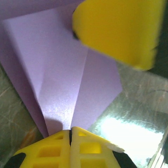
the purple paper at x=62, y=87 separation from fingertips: 3.3 centimeters
